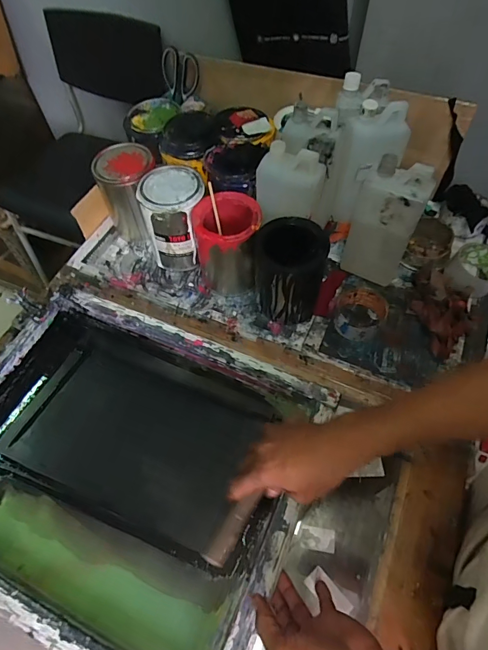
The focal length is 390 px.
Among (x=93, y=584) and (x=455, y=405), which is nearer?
(x=455, y=405)

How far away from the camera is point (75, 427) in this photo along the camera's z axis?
550mm

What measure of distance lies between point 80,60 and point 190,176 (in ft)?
1.850

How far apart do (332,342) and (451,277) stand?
22.9 centimetres

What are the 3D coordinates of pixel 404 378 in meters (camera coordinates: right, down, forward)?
(0.241, 0.081, 0.582)

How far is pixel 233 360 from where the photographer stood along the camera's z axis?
56.5 centimetres

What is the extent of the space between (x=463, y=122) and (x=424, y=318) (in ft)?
1.154

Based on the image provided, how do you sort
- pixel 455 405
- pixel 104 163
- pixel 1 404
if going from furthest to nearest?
pixel 104 163 > pixel 1 404 > pixel 455 405

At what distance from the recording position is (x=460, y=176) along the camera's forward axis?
107.6 centimetres

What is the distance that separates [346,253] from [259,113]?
296 millimetres

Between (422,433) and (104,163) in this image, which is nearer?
(422,433)

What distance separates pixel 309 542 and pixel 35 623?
1.033ft

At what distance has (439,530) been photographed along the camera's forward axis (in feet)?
1.625

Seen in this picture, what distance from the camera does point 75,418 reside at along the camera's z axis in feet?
1.825

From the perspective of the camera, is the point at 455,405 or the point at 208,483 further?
the point at 208,483

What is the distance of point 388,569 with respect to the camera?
1.523 feet

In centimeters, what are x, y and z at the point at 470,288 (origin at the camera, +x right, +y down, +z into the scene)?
(37.4, -6.1, 63.7)

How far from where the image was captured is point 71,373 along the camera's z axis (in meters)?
0.599

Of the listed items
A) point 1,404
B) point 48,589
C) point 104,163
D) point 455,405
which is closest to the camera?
point 455,405

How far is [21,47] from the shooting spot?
1.005m

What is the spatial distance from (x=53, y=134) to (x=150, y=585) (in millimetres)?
1308

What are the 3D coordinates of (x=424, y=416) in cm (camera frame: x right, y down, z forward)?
(16.3, 8.3, 35.0)

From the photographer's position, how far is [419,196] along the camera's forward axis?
53.2cm
